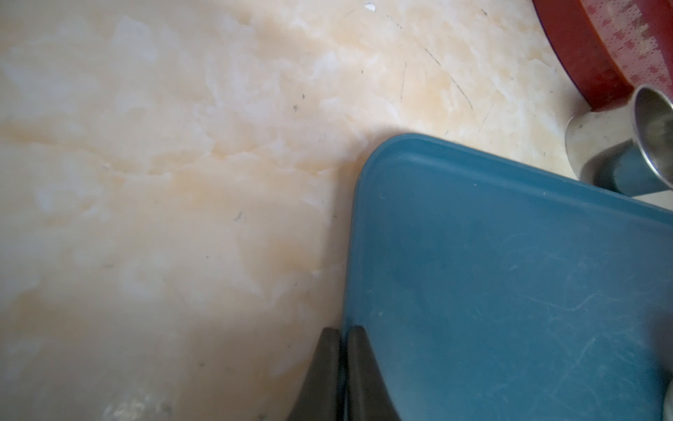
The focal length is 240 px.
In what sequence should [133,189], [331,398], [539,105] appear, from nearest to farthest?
1. [331,398]
2. [133,189]
3. [539,105]

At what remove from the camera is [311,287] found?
99 millimetres

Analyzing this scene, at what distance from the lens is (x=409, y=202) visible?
121mm

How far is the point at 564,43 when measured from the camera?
18.8 centimetres

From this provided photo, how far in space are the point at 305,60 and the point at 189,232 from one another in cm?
9.4

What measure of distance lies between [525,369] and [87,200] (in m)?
0.200

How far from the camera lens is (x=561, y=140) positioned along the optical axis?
0.578 ft

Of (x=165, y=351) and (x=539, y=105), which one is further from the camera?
(x=539, y=105)

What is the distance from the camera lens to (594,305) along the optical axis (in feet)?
0.460

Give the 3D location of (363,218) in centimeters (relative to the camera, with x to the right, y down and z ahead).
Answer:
(1.1, 0.5, 11.1)

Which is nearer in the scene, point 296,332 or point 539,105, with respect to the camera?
point 296,332

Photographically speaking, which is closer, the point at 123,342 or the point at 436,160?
the point at 123,342

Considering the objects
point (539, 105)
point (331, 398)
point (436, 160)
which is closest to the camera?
point (331, 398)

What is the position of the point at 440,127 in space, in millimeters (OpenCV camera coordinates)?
(60, -45, 140)

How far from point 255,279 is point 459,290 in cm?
9.6

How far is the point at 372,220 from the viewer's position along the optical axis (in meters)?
0.113

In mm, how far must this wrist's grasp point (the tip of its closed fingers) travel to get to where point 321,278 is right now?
24

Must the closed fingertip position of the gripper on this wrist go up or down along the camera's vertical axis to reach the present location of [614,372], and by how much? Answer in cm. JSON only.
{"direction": "down", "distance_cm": 3.7}

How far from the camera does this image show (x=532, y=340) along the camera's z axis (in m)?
0.122

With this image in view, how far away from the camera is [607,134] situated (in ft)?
0.522

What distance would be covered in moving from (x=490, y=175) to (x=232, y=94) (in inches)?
5.66

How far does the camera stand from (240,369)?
86mm

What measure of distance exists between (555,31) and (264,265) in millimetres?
274

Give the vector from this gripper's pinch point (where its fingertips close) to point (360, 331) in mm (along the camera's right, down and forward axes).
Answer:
(7, -7, -7)

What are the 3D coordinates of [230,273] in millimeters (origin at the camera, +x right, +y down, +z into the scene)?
(-42, 23, 91)

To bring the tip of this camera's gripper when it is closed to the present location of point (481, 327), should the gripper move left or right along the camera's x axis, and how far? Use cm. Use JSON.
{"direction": "right", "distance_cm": 6.9}

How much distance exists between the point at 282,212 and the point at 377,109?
0.074 m
